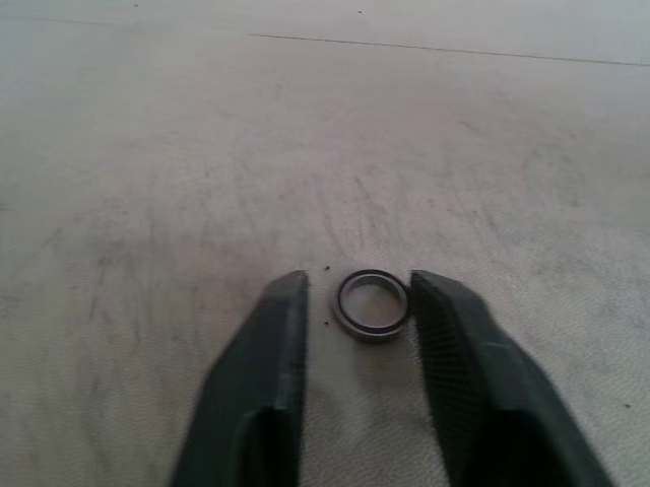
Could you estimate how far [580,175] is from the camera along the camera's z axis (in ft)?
0.478

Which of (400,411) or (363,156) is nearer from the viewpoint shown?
(400,411)

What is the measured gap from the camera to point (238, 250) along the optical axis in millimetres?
118

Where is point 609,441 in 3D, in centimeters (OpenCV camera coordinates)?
(6.3, 4.4, 8.6)

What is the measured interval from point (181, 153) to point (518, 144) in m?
0.130

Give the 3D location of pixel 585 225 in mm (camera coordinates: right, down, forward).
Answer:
(86, -5, 129)

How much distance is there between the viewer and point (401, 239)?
0.403 ft

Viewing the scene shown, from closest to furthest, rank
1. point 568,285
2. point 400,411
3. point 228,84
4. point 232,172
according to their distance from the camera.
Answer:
point 400,411
point 568,285
point 232,172
point 228,84

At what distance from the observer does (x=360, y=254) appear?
4.68 inches

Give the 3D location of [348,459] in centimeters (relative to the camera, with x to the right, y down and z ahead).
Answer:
(0.5, 4.5, 8.2)

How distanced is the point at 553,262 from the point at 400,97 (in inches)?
3.82

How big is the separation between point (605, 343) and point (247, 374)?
94mm

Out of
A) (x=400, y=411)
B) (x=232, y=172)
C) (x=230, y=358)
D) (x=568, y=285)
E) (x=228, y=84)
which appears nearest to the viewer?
(x=230, y=358)

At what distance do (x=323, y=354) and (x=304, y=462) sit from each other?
0.024m

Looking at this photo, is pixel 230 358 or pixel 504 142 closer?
pixel 230 358

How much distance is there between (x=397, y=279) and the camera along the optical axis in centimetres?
10.3

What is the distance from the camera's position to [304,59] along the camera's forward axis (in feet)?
0.642

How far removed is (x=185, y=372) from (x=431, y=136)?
0.404ft

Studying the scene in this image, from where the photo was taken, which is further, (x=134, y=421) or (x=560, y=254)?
(x=560, y=254)

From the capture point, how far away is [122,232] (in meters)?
0.121

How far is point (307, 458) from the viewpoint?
83 millimetres

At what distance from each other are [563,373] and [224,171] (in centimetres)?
11.8

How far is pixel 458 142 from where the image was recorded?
0.156 metres
